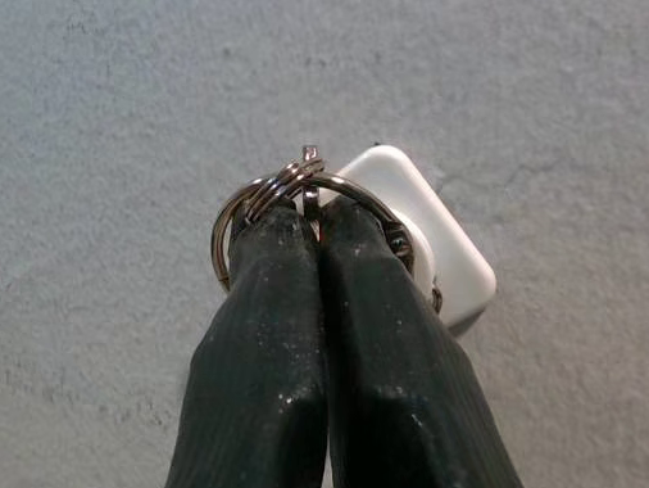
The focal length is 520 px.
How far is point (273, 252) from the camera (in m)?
0.09
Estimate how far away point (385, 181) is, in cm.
10.6
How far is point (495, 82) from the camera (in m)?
0.10
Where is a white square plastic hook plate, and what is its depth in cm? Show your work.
Pixel: (448, 258)
Edges: (365, 152), (480, 313)
Size in the image = √((480 − 365)² + (313 − 152)²) = 198 px
Real size ≈ 4.1 cm
Distance from the camera = focal length × real size ÷ size in the image = 520 × 4.1 ÷ 198 = 10.8 cm
